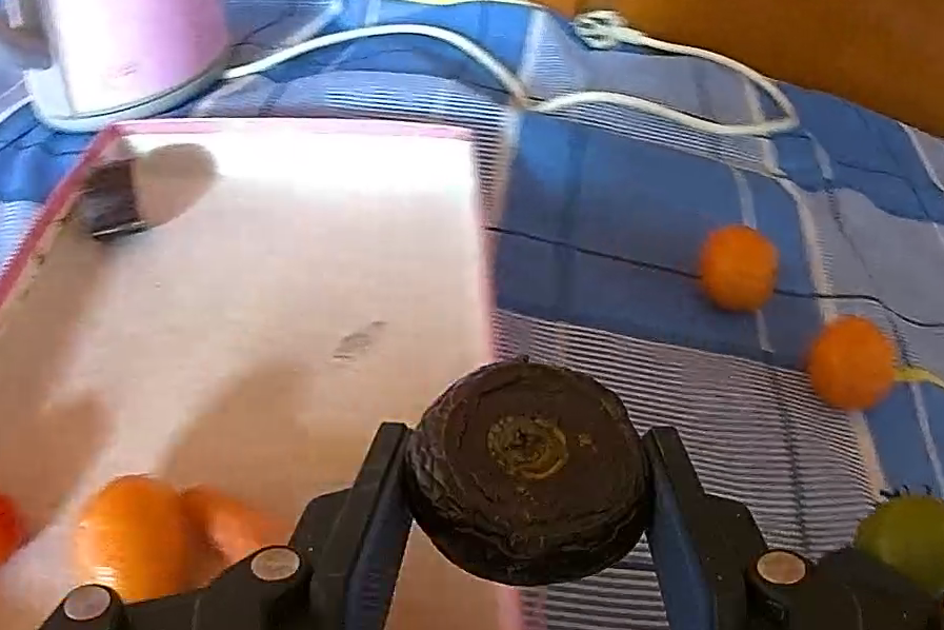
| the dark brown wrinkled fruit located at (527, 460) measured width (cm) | 4.0 |
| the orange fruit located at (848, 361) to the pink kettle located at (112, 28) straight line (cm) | 40.1 |
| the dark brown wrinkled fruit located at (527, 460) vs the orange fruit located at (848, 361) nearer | dark brown wrinkled fruit |
